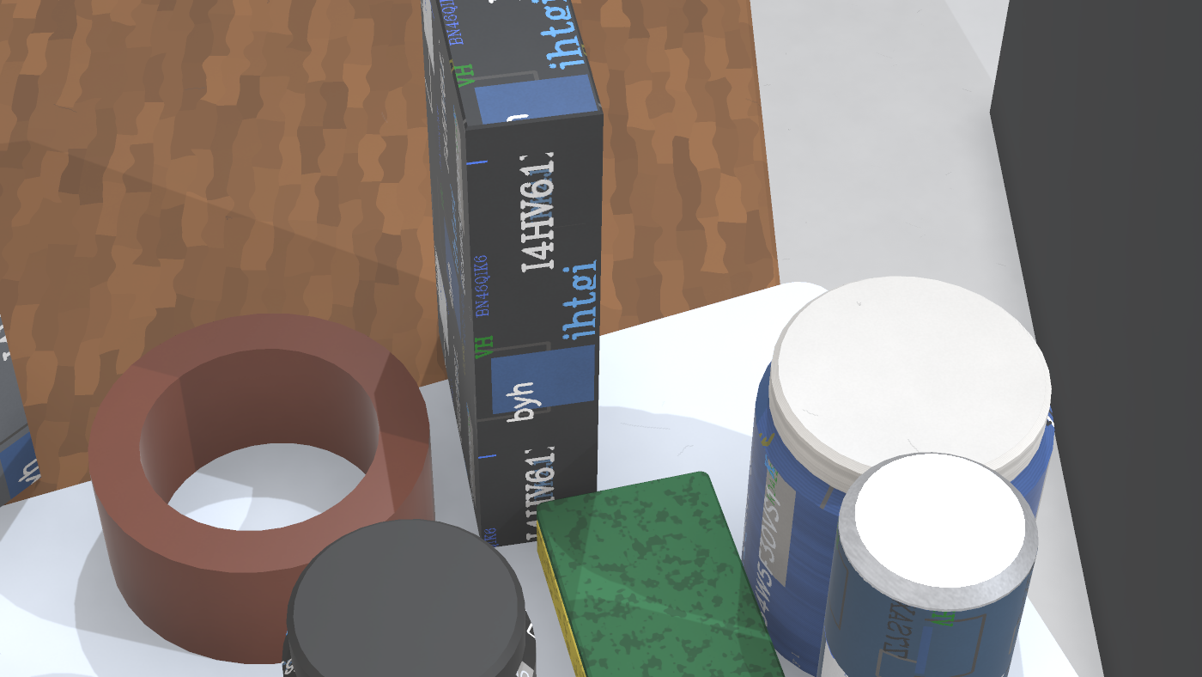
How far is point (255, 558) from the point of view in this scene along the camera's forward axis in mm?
728

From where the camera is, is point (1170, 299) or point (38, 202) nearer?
point (38, 202)

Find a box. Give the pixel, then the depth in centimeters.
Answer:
[516,249], 69.2 centimeters

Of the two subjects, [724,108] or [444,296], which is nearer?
[444,296]

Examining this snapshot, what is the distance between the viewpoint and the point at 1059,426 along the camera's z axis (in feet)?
6.522

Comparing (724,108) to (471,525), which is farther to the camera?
(724,108)

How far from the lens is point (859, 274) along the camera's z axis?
212.9 cm

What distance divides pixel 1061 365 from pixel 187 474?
4.190 feet

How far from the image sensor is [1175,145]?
1616 mm

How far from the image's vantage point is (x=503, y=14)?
0.687m

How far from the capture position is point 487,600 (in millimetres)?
634

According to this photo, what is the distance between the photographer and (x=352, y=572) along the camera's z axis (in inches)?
25.16

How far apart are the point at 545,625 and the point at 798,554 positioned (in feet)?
0.323

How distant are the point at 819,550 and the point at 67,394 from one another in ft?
0.938

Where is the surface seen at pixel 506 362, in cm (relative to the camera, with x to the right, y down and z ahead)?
(-2.9, 0.7, 72.6)

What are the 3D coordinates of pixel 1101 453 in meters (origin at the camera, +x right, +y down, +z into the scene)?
(0.385, 0.088, 1.840)

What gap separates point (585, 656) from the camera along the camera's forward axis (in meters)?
0.734

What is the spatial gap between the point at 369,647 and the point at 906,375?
7.24 inches
